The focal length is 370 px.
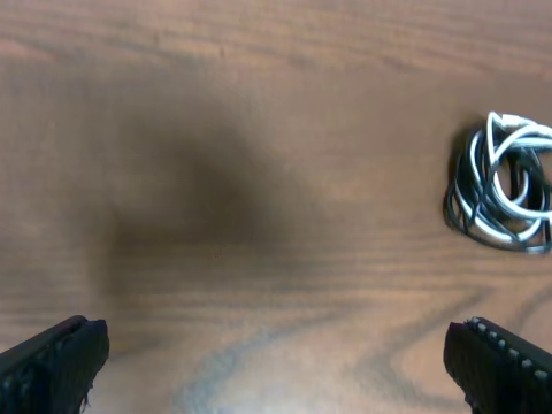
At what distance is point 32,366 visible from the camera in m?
0.07

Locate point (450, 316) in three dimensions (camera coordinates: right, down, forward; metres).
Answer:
(0.116, 0.073, 0.246)

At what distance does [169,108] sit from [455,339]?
21.8 cm

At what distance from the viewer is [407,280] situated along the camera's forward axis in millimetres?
248

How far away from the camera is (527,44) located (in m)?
0.35

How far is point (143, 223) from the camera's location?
22.4 cm

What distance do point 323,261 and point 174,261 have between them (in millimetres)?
93

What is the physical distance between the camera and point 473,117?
30.4 centimetres

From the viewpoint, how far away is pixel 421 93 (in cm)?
30.0

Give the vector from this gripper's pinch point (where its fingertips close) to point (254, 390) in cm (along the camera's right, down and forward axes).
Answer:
(-1.2, 6.9, 11.3)

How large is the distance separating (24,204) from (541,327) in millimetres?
344

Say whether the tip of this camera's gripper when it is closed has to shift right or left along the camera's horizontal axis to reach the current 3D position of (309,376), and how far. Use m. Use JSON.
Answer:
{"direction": "right", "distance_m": 0.020}

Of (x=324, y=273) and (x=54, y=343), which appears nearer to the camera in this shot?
(x=54, y=343)

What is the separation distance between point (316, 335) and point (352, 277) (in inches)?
1.70

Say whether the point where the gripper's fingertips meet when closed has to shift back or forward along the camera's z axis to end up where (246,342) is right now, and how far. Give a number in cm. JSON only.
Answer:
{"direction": "forward", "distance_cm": 12.0}

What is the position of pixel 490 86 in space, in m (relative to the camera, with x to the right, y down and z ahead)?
(0.185, -0.104, 0.319)

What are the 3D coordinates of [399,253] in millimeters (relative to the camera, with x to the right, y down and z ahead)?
(84, 32, 252)

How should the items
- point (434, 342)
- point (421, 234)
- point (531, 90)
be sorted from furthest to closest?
point (531, 90)
point (421, 234)
point (434, 342)

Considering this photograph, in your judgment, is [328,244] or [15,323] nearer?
[15,323]

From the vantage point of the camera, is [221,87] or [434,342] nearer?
[434,342]

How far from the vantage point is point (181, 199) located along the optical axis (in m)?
0.23

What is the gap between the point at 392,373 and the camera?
8.94 inches

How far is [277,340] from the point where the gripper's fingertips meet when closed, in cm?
13.2

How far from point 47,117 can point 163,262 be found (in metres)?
0.12

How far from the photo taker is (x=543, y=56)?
1.134 ft

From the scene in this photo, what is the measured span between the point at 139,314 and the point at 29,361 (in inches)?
5.75

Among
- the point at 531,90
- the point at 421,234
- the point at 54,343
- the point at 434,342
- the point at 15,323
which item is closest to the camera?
the point at 54,343
